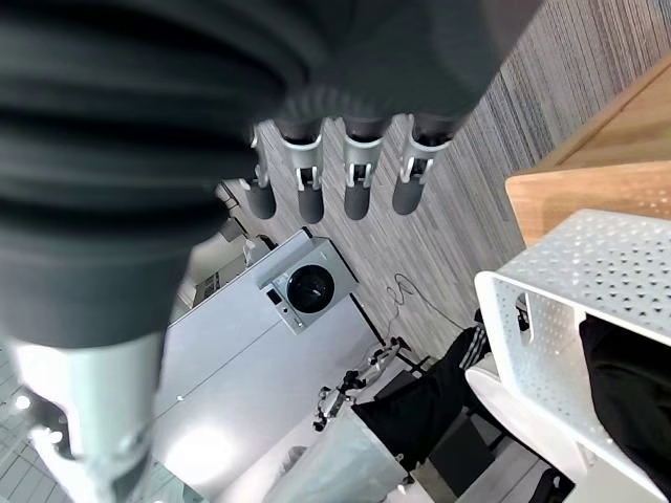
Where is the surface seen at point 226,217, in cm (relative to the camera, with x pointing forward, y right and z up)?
(6.6, -1.8, 1.0)

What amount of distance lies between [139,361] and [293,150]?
0.10 metres

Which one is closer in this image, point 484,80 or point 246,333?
point 484,80

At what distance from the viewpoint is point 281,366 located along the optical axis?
6.654 feet

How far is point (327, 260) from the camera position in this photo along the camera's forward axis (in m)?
2.04

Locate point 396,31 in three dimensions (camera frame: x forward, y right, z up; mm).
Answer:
(61, 14, 43)

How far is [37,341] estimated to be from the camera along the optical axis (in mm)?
56

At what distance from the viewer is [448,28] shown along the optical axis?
6.3 centimetres

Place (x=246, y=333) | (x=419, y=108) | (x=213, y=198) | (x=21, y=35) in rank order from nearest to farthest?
(x=21, y=35), (x=213, y=198), (x=419, y=108), (x=246, y=333)

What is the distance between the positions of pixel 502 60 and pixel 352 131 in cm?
6.1

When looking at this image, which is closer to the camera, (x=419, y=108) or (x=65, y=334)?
(x=65, y=334)

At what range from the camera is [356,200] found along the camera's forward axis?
7.27 inches

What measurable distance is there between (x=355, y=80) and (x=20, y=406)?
0.10 metres

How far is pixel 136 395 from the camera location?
3.03 inches

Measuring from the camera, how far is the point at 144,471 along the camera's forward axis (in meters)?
0.10

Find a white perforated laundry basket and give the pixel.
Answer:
[565,304]

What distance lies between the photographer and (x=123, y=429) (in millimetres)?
78

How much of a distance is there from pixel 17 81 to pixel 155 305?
39mm
